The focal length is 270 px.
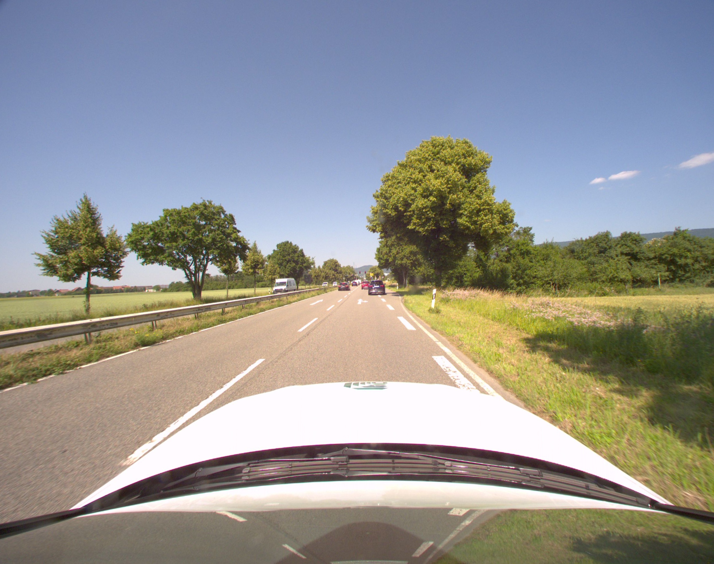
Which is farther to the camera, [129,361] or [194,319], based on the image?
[194,319]

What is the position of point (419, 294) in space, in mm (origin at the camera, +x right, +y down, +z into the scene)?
(5693, 1364, 26325)

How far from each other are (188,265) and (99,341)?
24.4m

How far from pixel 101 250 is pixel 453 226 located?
92.5ft

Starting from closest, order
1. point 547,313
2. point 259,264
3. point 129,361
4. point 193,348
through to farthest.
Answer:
point 129,361
point 193,348
point 547,313
point 259,264

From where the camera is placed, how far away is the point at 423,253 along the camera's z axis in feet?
82.7

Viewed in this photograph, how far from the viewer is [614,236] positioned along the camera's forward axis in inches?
1497

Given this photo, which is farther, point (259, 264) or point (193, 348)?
point (259, 264)

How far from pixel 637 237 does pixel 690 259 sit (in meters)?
5.87

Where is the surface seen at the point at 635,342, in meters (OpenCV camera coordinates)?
(4.73, 1.05, 4.62)

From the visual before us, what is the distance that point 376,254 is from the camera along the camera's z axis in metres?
59.7

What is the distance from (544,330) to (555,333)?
35 cm

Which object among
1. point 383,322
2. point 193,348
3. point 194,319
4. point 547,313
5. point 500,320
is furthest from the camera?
point 194,319

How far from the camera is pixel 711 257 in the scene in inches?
1337

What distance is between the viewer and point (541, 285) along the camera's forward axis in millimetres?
35125

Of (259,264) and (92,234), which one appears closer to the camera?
(92,234)

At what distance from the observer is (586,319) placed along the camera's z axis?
6377 mm

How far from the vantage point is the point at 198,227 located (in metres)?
28.7

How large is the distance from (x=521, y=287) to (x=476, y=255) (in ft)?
55.1

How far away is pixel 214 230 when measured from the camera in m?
31.2

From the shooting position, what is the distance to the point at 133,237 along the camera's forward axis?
1053 inches

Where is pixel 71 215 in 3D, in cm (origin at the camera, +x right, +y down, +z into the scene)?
(-2241, -493, 2060)

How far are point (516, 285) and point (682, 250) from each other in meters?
26.8
